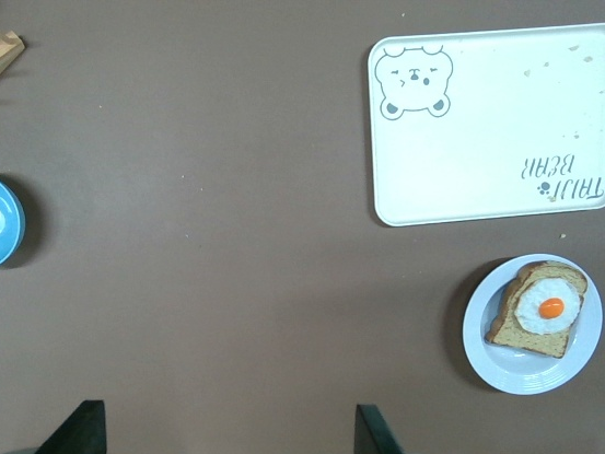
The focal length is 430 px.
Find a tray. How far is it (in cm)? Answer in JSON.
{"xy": [487, 119], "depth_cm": 62.5}
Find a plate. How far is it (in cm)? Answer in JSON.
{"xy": [513, 371], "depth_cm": 65.6}
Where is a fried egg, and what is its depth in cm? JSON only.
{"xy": [547, 309], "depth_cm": 61.8}
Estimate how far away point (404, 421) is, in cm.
68.3
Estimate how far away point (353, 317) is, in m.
0.655
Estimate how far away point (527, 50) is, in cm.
61.4
